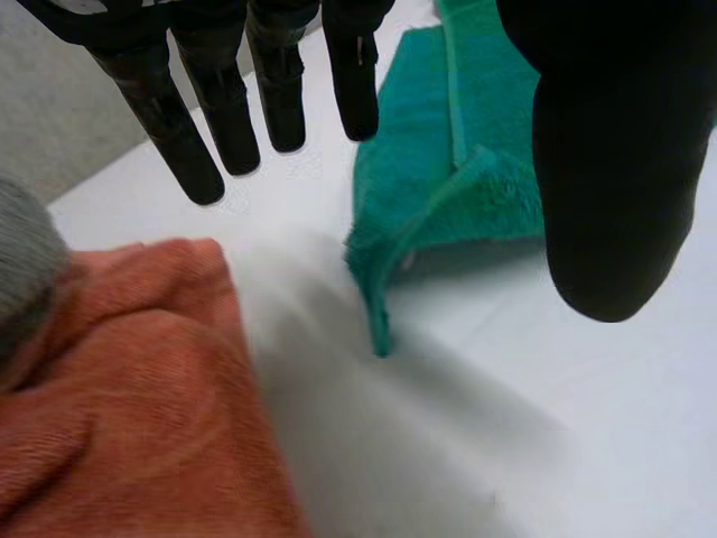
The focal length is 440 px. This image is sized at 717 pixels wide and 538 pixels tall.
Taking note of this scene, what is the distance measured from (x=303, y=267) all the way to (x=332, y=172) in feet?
0.329

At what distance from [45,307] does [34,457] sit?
0.074 metres

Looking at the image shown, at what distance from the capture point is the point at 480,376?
180 mm

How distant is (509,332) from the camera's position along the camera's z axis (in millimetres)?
190

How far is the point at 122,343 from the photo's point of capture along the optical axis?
0.663ft

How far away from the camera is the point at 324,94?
450 millimetres

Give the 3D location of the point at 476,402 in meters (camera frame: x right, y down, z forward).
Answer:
(0.046, 0.051, 0.173)

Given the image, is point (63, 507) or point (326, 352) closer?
point (63, 507)

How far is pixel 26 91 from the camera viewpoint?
0.492m

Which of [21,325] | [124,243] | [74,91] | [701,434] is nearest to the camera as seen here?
[701,434]

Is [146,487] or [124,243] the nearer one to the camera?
[146,487]

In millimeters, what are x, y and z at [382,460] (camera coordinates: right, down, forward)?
(9, 72, 169)

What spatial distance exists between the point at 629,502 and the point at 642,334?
66 millimetres

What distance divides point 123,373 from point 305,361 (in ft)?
0.260

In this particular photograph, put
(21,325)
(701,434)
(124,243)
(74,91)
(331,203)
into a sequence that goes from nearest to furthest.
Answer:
(701,434), (21,325), (331,203), (124,243), (74,91)

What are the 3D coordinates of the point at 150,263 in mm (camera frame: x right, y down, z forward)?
(-112, -5, 236)

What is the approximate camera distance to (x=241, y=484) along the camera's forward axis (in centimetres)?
15.6

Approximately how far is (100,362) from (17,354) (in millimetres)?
32

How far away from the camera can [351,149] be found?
347mm

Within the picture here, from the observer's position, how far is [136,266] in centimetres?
23.4

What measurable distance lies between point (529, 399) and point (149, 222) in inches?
13.75

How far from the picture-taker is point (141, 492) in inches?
6.08

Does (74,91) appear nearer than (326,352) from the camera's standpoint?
No
